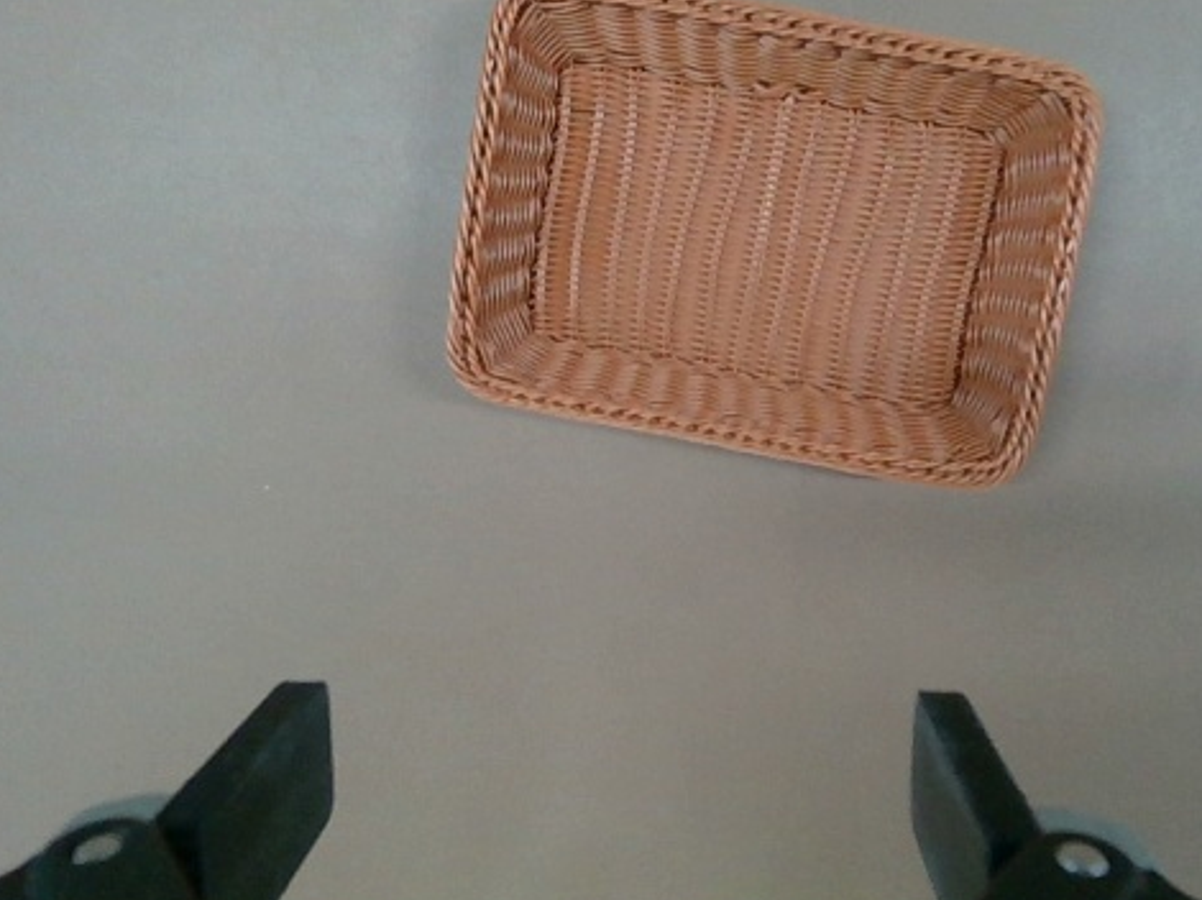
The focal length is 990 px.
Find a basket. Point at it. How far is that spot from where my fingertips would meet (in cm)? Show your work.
Where the fingertips would meet: at (623, 746), depth ≈ 16.4 cm
Basket: at (765, 231), depth ≈ 61.9 cm
Forward = object depth - fingertip depth = 61.9 - 16.4 = 45.5 cm
Right of the fingertips ≈ 6.0 cm
Down from the fingertips ≈ -15.0 cm
Total distance = sqrt(forward^2 + right^2 + down^2) = sqrt(45.5^2 + 6.0^2 + (-15.0)^2) = 48.3 cm
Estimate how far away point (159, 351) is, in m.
0.637
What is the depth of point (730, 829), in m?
0.671
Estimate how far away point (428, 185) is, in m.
0.620
